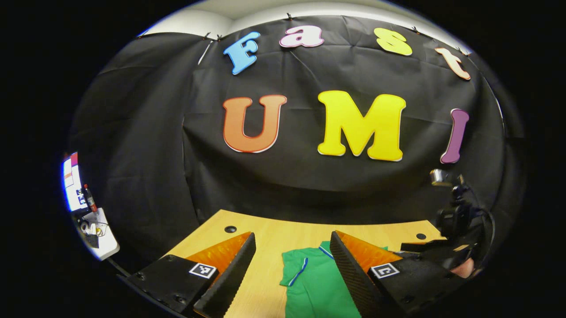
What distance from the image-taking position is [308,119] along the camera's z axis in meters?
0.51

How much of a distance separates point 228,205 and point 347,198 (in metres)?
0.58

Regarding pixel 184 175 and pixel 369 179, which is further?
pixel 184 175

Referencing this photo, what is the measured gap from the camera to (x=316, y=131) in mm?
513

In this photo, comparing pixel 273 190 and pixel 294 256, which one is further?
pixel 273 190

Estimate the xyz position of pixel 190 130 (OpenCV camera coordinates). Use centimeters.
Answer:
(-47.8, -18.0, 61.0)

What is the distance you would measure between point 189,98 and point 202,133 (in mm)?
265

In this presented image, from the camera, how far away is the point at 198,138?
0.61 m

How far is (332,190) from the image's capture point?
0.54m

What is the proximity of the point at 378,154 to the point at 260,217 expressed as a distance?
0.62m

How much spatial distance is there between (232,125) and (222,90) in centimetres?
21.5

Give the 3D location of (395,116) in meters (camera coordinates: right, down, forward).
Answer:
(0.435, -0.193, 0.389)

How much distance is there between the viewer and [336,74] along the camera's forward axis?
428 millimetres

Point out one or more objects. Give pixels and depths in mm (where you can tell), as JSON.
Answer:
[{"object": "lit screen", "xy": [70, 181]}, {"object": "small white stand", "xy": [99, 229]}, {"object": "table", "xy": [274, 238], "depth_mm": 461}]

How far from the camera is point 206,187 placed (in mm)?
664

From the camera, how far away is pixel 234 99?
0.55 m

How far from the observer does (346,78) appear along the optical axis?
418 millimetres
